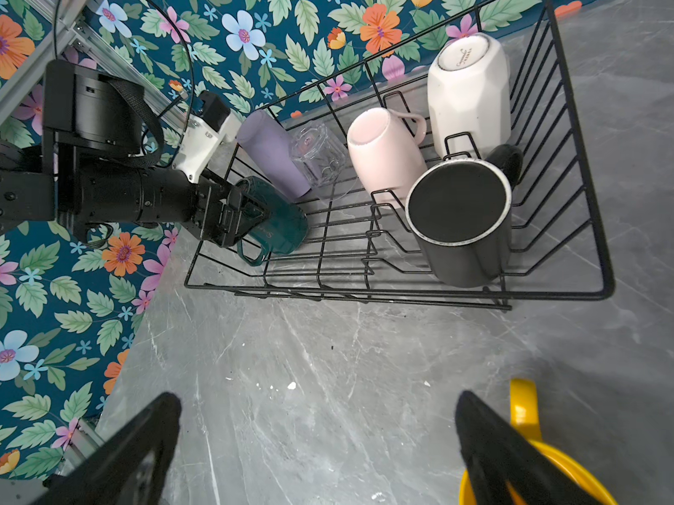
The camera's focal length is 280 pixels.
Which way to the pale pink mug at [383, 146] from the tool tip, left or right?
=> Pretty sure it's right.
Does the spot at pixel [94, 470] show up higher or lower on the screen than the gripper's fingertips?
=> In the photo, the spot at pixel [94, 470] appears lower than the gripper's fingertips.
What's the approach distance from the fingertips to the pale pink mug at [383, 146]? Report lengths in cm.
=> 25.8 cm from the fingertips.
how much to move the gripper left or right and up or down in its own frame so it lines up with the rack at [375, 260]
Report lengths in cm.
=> To center the rack at [375, 260] on the tool axis, the gripper moves 8.7 cm right and 10.4 cm down.
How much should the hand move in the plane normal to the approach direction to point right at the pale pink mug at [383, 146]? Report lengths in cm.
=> Shift 7.9 cm right and 3.7 cm up.
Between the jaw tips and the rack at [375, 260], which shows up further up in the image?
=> The rack at [375, 260] is further up in the image.
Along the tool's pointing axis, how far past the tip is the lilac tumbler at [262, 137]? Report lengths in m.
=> 0.381 m in the pointing direction.
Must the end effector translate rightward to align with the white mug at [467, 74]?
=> yep
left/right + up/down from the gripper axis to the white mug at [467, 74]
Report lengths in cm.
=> The gripper should go 14.8 cm right and 10.1 cm up.
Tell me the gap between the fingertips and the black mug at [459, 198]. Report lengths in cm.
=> That's about 20.6 cm.
